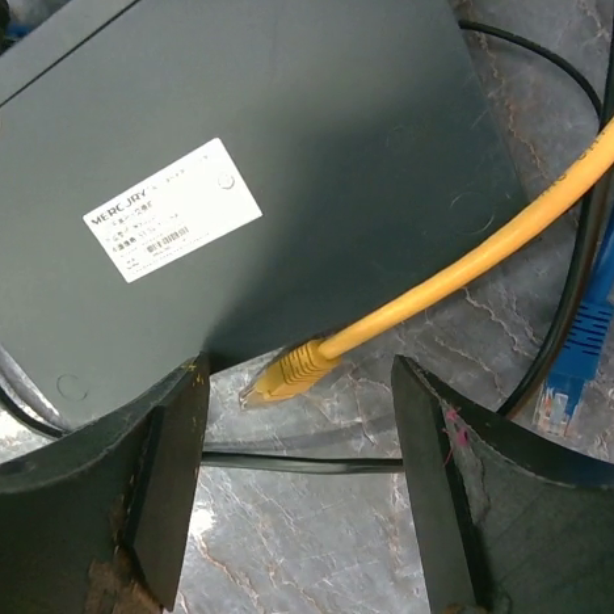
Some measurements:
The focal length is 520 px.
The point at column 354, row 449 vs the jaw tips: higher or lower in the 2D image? The point at column 354, row 449 is lower in the 2D image.
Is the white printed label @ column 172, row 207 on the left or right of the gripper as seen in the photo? Left!
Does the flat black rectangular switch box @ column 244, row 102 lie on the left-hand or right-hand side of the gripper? Looks like left.
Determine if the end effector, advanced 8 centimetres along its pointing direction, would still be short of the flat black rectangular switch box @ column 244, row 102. No.
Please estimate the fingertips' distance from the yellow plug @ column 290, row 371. roughly 3 millimetres
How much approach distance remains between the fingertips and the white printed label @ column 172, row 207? 23 millimetres or so.
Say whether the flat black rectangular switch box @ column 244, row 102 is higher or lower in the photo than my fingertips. The flat black rectangular switch box @ column 244, row 102 is higher in the photo.
